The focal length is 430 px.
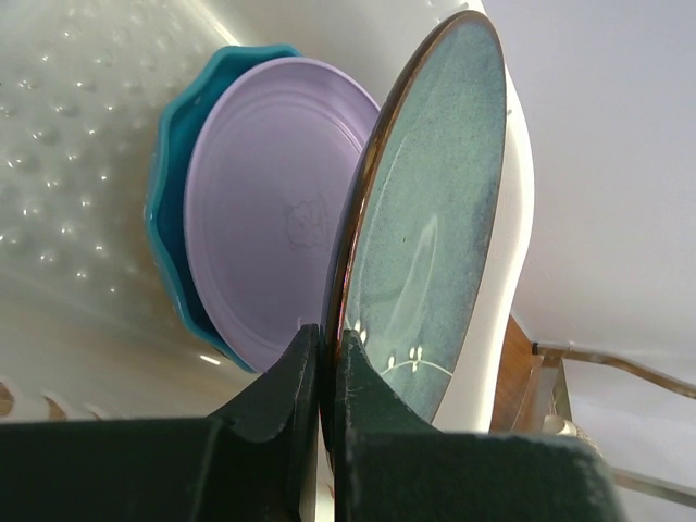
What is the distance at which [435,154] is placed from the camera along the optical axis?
0.183 meters

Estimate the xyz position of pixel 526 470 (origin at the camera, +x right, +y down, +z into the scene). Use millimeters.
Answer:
(13, 15, 31)

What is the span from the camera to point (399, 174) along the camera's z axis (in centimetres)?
16.3

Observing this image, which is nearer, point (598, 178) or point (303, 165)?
point (303, 165)

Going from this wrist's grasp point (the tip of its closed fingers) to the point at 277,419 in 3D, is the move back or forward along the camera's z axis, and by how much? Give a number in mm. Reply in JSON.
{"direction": "back", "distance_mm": 76}

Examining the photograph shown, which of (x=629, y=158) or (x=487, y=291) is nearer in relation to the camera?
(x=487, y=291)

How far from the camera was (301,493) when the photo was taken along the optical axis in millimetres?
64

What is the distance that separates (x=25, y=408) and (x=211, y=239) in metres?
0.122

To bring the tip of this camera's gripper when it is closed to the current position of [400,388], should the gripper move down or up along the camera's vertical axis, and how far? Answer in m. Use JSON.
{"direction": "down", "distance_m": 0.039}

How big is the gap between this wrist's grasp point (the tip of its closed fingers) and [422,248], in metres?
0.074

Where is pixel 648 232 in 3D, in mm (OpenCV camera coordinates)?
(306, -34, 437)

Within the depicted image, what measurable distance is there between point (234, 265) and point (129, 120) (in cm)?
10.7

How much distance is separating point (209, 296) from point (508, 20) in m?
0.271

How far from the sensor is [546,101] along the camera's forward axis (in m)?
0.339

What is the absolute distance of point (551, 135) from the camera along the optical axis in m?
0.367

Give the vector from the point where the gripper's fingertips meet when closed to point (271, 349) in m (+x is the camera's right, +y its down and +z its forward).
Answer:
(-0.039, 0.024, 0.092)

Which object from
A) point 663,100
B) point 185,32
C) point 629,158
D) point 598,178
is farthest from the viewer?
point 598,178

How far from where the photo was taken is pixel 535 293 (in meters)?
0.631

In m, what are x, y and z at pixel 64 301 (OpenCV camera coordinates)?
(-0.152, 0.019, 0.219)

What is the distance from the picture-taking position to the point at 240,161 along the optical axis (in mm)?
226

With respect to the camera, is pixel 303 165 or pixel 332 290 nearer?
pixel 332 290

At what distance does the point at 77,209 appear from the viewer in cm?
22.4

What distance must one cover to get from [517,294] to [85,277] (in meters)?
0.583

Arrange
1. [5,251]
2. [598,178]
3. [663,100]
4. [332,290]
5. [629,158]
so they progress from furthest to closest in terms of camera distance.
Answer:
1. [598,178]
2. [629,158]
3. [663,100]
4. [5,251]
5. [332,290]

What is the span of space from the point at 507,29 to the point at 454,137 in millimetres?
166

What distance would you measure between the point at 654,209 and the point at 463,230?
289 millimetres

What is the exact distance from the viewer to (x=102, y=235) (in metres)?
0.233
